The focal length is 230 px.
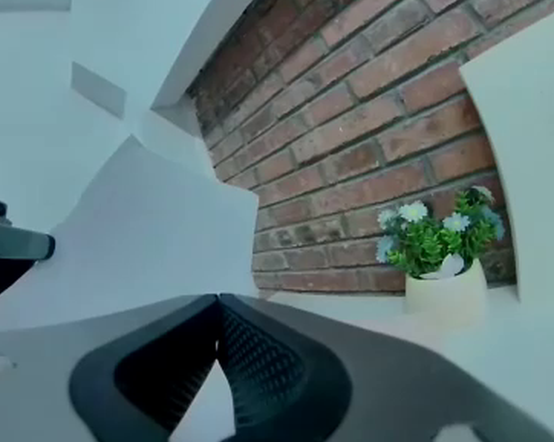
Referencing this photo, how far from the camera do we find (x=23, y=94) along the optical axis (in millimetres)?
394

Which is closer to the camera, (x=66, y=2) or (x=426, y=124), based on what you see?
(x=426, y=124)

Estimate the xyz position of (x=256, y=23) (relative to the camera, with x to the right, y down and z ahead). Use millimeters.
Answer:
(-26, -460, 429)

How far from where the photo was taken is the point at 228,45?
49.8cm

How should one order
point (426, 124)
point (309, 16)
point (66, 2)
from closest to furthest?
point (426, 124)
point (309, 16)
point (66, 2)

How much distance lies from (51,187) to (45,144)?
0.15 meters

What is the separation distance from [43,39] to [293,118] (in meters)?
1.01

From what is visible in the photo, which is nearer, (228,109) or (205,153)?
(228,109)

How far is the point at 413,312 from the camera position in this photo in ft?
1.15

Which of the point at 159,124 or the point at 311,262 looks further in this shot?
the point at 159,124

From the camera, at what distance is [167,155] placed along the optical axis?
617 millimetres

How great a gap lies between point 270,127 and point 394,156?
280 mm

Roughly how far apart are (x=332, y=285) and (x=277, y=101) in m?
0.43

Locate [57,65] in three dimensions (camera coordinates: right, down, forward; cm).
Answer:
(-77.1, -55.1, 47.2)

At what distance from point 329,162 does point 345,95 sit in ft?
0.43

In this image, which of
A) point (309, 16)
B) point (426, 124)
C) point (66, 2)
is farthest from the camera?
point (66, 2)

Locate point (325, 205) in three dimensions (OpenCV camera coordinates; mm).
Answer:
(101, -31, 493)

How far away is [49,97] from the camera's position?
1.510 feet

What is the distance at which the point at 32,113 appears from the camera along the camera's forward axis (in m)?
0.42

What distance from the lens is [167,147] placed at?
0.62m

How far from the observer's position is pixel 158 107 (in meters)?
0.61

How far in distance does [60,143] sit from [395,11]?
0.91 metres

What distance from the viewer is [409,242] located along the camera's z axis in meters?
0.32
